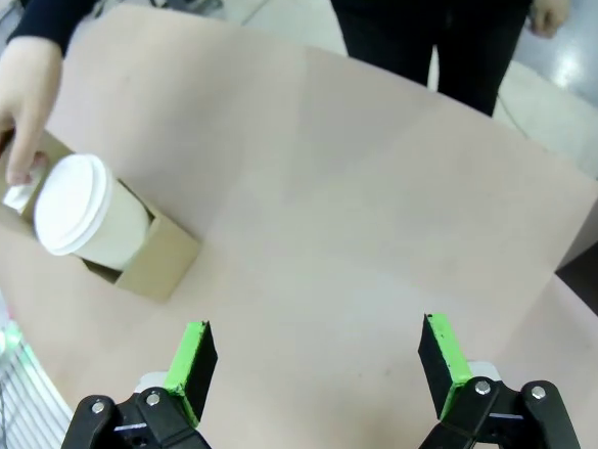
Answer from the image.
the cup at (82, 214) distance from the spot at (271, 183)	9 in
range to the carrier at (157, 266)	15 in
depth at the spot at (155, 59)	23 in
